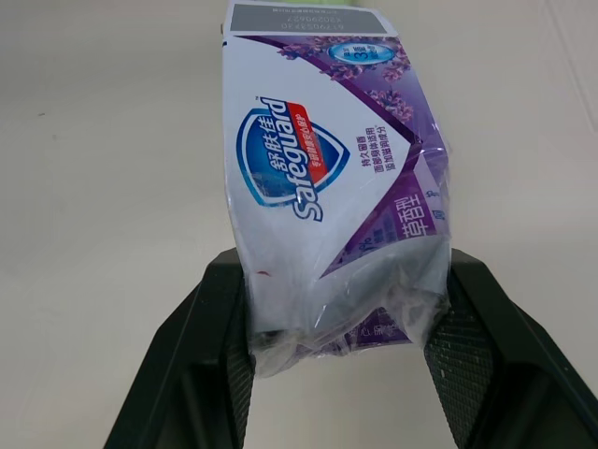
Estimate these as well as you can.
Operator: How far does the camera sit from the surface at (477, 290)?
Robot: 70 millimeters.
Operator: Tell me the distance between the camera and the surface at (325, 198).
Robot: 77 millimeters.
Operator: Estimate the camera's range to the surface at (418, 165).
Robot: 82 millimeters.
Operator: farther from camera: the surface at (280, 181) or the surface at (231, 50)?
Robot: The surface at (231, 50).
